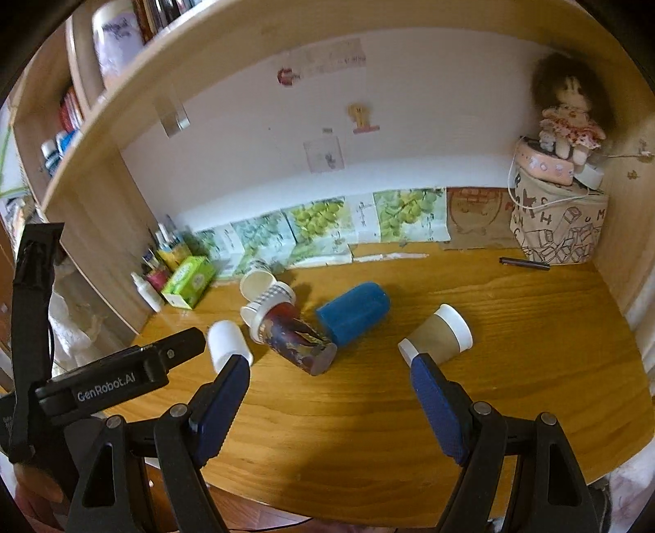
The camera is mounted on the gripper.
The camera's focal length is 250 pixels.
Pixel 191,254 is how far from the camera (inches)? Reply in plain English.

Looking through the camera, pixel 191,254 is about 25.6 inches away.

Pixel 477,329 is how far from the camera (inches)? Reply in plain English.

Looking through the camera, pixel 477,329 is about 13.0 inches away.

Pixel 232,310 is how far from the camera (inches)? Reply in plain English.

Looking through the camera, pixel 232,310 is about 19.8 inches away.

